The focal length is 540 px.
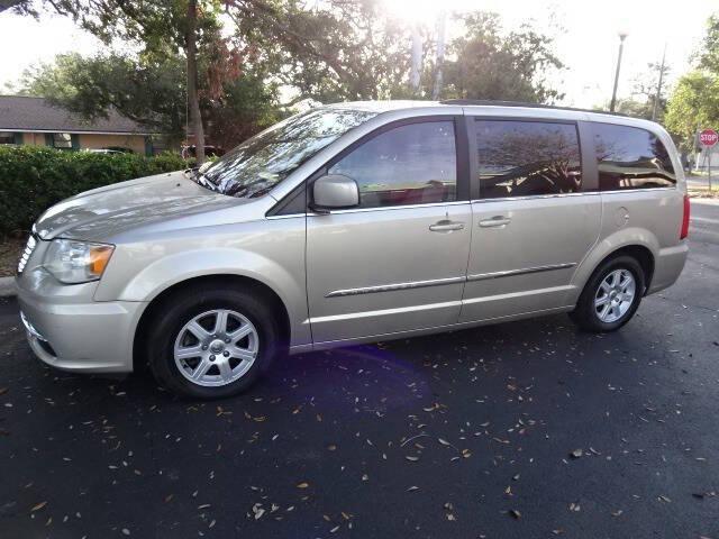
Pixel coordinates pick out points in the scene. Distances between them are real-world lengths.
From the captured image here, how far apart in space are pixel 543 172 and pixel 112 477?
11.3 ft

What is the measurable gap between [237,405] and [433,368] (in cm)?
142

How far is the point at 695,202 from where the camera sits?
1859 cm

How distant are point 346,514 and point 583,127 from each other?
134 inches

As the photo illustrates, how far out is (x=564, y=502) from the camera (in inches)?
102

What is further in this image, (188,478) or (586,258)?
(586,258)

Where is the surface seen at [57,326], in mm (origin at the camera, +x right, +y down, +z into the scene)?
(-1639, 308, 2918)

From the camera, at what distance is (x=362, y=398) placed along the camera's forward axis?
3.47 m

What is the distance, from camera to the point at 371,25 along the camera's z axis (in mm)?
11422

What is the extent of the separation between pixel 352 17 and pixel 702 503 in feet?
34.6

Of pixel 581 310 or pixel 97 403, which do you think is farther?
pixel 581 310

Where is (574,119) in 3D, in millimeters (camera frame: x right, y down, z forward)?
(1692, -1180, 4223)

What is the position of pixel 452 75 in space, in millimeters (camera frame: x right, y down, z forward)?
(3674, -7681, 21281)

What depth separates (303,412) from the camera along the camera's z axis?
3.27m

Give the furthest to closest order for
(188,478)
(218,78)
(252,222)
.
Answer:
(218,78) → (252,222) → (188,478)

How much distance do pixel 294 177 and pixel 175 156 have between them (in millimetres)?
5461

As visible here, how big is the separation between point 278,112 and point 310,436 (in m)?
26.5

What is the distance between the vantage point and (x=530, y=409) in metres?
3.42

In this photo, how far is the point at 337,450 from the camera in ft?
9.56

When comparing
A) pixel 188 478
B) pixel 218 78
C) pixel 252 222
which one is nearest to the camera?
pixel 188 478

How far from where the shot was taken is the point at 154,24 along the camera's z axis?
9.27m

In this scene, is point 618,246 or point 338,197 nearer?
point 338,197

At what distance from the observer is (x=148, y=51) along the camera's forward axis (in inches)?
411
